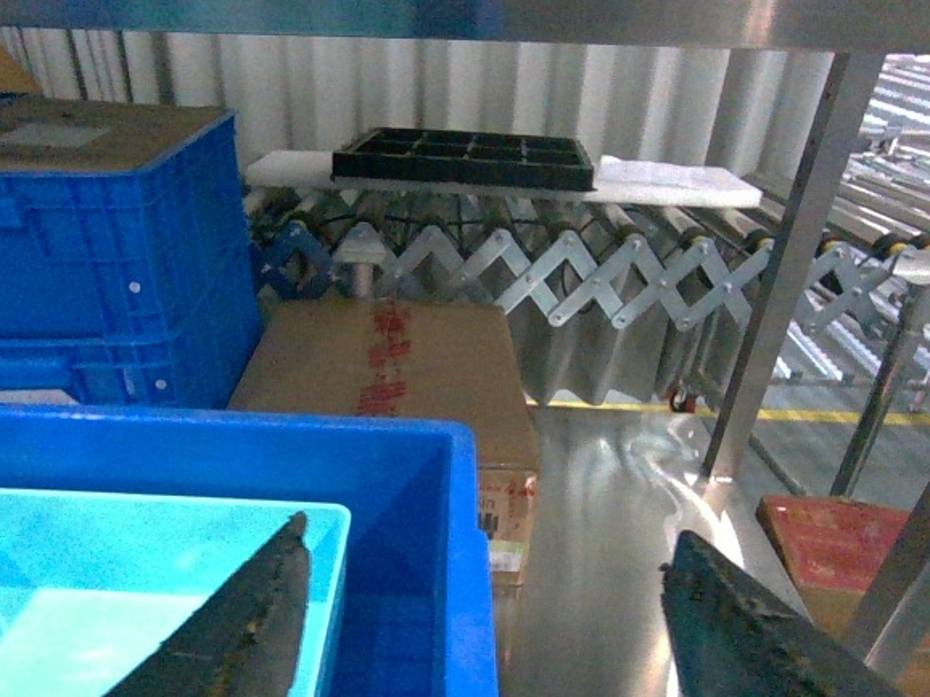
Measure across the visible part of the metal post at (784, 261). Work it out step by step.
Physical size ≈ 5.0 cm
Edge pixels: (770, 256), (808, 269)
Apparent size = √((808 − 770)² + (269 − 256)²) = 40 px
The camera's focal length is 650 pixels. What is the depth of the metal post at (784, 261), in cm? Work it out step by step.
Distance = focal length × physical size / apparent size = 650 × 5.0 / 40 = 81.2 cm
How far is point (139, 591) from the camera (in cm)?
53.7
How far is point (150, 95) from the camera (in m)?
1.54
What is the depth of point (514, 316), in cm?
111.9
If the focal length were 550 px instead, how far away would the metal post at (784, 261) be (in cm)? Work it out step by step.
Distance = focal length × physical size / apparent size = 550 × 5.0 / 40 = 68.8 cm
